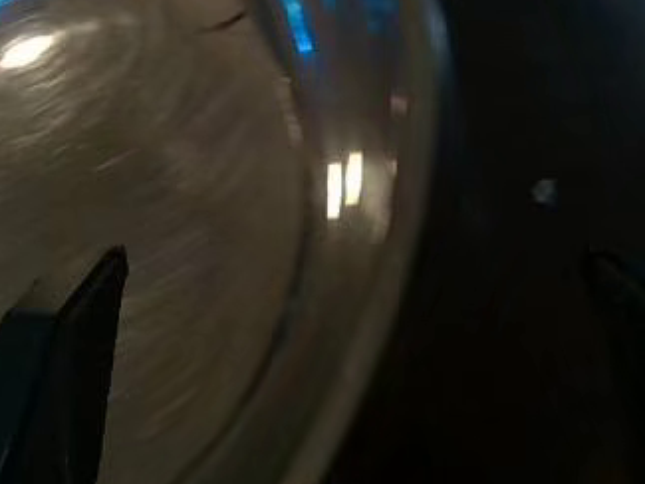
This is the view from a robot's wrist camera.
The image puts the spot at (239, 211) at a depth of 130 mm.
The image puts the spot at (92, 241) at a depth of 138 mm.
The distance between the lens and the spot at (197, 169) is 136 mm.
